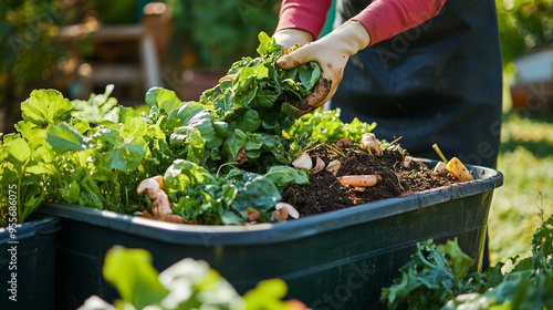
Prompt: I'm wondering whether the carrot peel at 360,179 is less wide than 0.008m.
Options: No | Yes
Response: No

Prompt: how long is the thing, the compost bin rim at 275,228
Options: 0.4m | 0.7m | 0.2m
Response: 0.7m

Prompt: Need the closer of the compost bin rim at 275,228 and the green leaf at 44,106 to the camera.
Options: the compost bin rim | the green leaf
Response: the compost bin rim

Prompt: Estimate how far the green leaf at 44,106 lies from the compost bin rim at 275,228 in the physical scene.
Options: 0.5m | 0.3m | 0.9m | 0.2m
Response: 0.5m

